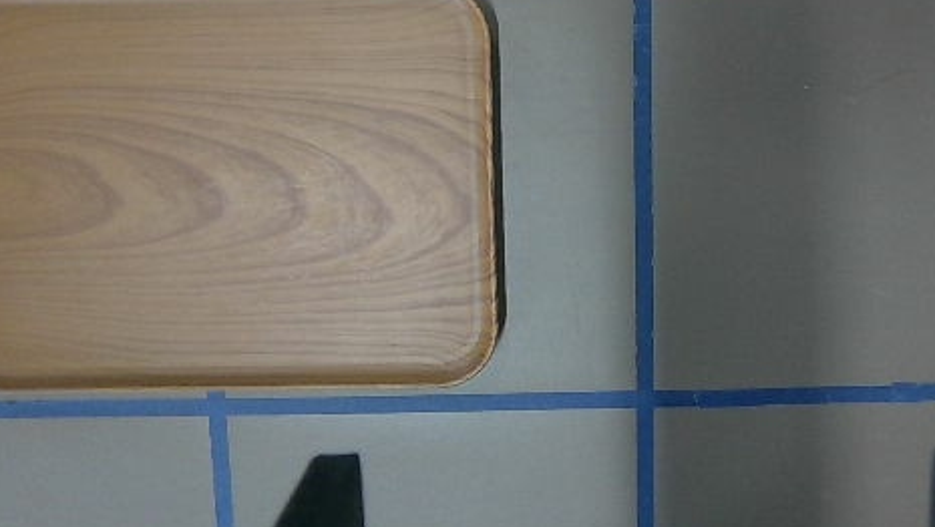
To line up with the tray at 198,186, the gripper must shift left.
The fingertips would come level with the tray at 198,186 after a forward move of 35.0 cm.
